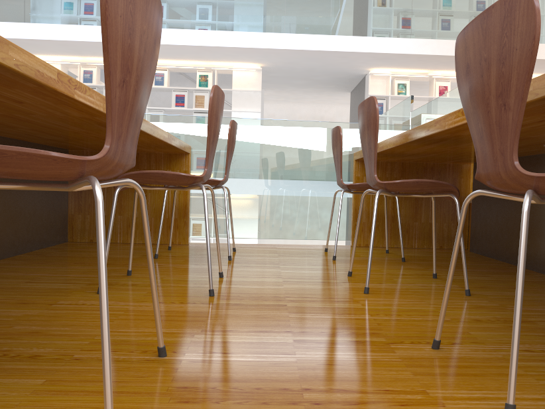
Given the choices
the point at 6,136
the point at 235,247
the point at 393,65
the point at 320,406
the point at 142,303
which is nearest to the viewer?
the point at 320,406

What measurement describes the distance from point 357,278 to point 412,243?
1.51 meters

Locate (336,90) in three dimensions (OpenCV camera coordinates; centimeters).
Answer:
(126, -224, 1160)

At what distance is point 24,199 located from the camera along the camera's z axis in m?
2.95

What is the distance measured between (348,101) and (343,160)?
30.8 ft

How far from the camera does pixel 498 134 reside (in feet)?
3.50

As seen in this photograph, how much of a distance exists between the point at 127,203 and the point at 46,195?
51 cm

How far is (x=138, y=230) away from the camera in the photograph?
360cm

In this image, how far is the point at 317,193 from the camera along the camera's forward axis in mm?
3804

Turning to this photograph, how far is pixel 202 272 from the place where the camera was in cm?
244

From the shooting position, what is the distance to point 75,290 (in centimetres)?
196

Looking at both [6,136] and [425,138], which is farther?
[6,136]

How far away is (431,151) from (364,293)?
105cm

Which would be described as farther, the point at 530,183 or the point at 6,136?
the point at 6,136

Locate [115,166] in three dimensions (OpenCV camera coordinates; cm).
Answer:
(-26, -6, 99)

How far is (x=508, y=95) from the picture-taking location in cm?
101

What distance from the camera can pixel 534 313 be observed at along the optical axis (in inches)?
68.8

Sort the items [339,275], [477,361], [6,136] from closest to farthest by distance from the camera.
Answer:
[477,361], [339,275], [6,136]

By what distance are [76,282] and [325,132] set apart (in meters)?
2.11

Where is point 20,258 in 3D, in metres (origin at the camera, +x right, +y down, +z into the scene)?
(-1.17, 0.25, 2.77)

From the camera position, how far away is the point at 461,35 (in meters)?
1.21

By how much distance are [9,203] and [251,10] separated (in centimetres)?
636

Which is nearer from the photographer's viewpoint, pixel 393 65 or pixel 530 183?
pixel 530 183
